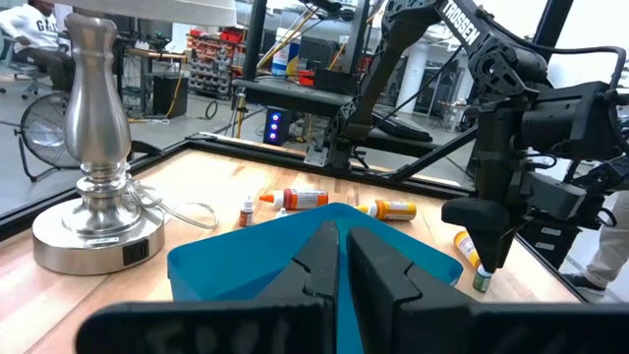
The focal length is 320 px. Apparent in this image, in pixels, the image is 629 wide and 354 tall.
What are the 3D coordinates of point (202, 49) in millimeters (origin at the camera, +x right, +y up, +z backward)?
(-1591, 1816, -4402)

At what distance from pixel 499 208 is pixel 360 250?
0.36m

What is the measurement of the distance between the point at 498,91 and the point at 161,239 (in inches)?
18.16

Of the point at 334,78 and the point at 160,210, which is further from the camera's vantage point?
the point at 334,78

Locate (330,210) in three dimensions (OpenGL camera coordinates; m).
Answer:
(0.019, -0.043, -0.445)

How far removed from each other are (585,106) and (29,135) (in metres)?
3.10

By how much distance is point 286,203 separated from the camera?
59.9cm

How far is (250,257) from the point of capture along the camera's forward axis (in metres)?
0.36

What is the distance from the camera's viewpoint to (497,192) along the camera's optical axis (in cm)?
37.9

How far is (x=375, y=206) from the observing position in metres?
0.64

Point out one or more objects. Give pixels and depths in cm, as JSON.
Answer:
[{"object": "teal-blue tray", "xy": [247, 260], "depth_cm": 35.3}]

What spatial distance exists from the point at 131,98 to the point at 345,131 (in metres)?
3.94

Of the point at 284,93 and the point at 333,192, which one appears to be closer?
the point at 333,192

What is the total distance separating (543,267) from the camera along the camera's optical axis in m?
0.59

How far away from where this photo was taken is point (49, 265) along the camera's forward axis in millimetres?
357

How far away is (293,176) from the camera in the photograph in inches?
31.56

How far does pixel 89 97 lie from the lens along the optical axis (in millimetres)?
334

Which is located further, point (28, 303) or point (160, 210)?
point (160, 210)
